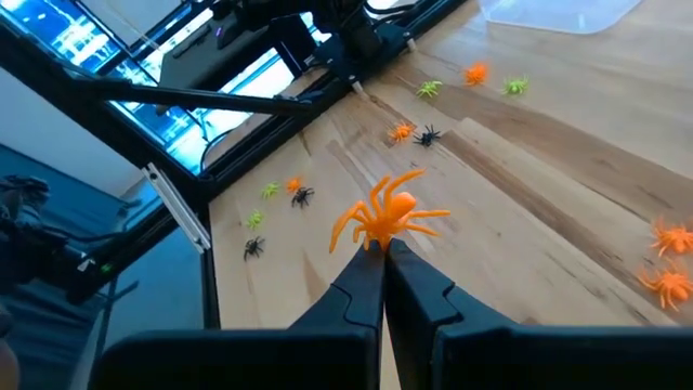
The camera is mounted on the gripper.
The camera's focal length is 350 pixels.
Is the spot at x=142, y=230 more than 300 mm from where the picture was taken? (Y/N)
Y

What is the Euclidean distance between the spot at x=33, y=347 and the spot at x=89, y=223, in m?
1.115

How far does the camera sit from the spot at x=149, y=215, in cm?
60.4

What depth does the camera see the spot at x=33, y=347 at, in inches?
72.1

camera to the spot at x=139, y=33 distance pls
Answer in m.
2.555

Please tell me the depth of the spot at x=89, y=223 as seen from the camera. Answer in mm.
2710

